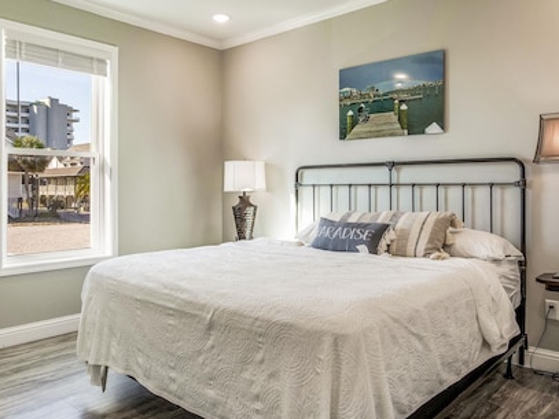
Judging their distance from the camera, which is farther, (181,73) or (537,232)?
(181,73)

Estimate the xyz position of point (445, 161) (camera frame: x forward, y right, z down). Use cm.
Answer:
(337, 122, -35)

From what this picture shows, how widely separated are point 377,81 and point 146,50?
2.19 metres

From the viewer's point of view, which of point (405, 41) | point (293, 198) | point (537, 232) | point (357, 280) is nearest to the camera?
point (357, 280)

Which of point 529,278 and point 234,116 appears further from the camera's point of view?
point 234,116

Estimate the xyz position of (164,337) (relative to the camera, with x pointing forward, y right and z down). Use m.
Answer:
(2.14, -0.54, 0.60)

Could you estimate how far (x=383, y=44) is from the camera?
12.2ft

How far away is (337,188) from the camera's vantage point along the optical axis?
13.3 ft

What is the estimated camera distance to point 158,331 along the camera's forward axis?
7.12 feet

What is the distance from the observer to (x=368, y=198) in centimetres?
382

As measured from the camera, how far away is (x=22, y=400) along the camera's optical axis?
2.58m

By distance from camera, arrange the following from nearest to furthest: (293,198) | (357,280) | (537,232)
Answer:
1. (357,280)
2. (537,232)
3. (293,198)

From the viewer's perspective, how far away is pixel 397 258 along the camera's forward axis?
2794mm

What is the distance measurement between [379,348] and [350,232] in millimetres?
1564

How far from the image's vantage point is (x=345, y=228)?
126 inches

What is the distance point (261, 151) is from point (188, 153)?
29.8 inches

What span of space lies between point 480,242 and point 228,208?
2.81m

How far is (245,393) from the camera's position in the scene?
1776 millimetres

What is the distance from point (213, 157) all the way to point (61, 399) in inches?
116

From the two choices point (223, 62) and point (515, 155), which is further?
point (223, 62)

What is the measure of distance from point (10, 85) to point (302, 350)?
327cm

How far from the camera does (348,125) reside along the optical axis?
3930 mm

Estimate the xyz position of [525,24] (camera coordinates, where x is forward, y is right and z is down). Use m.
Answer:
(3.02, 1.62, -1.22)
